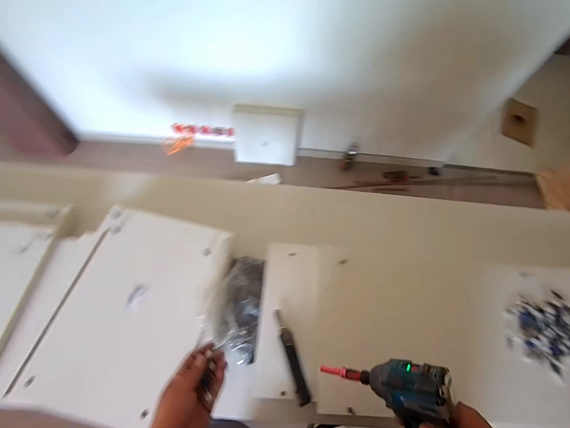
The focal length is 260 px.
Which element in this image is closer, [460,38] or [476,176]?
[460,38]

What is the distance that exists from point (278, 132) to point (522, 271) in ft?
4.716

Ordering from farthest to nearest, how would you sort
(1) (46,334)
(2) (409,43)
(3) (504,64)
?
(2) (409,43) → (3) (504,64) → (1) (46,334)

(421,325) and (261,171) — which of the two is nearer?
(421,325)

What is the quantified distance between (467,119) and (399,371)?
2.113m

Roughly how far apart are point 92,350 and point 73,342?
48mm

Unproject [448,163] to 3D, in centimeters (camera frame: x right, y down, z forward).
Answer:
(131.0, -40.1, 209.8)

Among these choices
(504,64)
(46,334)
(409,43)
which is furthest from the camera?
(409,43)

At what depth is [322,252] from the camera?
2.330 ft

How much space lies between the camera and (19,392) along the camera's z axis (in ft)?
1.739

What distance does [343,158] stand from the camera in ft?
5.913

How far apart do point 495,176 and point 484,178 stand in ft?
0.257

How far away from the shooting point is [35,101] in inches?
69.63

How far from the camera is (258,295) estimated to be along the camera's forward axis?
2.084 feet

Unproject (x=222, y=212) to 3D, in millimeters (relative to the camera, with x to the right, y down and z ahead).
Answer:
(-189, -5, 791)

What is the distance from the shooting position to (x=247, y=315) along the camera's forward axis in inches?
24.20

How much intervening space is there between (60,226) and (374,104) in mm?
2207

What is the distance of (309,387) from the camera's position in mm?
567

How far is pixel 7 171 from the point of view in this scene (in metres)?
0.869

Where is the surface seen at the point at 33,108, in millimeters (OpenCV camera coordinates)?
(-1700, -710, 1770)

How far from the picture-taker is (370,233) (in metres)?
0.745

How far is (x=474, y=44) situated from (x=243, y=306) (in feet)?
6.797

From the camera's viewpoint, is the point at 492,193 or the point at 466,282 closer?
the point at 466,282
